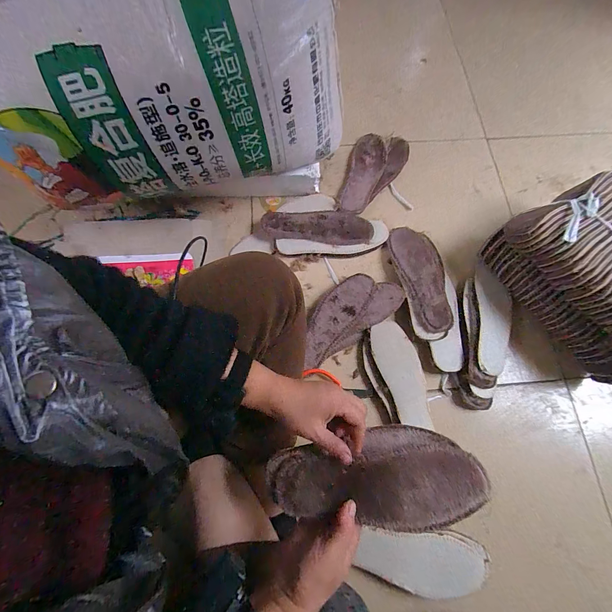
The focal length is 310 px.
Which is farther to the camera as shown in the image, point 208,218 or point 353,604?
point 208,218

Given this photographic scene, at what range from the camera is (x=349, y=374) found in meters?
0.605

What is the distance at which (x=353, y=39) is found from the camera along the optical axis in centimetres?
91.7

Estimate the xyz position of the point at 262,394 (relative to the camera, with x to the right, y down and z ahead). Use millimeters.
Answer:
(-50, 101, 352)

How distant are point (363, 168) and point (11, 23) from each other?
635 millimetres

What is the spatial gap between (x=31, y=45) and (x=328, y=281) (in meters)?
0.568

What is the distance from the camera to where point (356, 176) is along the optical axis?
0.753 m

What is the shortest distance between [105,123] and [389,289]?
54.7 centimetres

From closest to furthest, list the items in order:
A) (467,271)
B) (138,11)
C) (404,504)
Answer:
(404,504) < (138,11) < (467,271)

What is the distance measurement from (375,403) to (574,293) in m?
0.394

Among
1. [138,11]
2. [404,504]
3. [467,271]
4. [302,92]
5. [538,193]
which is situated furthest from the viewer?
[538,193]

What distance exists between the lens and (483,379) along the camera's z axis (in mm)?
572

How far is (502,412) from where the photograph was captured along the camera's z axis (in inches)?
23.01

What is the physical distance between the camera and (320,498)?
350 mm

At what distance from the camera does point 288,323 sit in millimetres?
443

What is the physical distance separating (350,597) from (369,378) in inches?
12.65

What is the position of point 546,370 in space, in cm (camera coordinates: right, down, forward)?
(48.3, 13.0, 61.7)

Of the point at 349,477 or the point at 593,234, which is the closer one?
the point at 349,477

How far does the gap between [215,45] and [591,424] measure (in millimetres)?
895

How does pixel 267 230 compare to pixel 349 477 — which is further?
pixel 267 230

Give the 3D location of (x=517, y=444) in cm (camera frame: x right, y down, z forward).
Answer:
(39.3, 25.7, 56.9)

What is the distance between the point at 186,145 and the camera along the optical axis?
19.38 inches

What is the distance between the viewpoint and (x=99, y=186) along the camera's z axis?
0.516 metres
